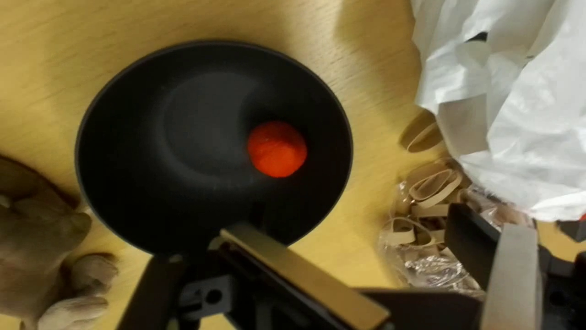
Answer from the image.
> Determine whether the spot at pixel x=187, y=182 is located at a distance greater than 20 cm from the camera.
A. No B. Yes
B
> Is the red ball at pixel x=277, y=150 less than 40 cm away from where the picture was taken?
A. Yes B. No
A
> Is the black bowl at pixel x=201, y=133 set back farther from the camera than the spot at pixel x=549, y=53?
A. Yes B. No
A
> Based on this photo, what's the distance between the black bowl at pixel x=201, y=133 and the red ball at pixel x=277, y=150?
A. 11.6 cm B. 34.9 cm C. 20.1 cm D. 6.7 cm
D
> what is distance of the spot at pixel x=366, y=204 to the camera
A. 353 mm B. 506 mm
A
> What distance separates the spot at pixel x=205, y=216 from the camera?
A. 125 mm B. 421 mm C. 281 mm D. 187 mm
C
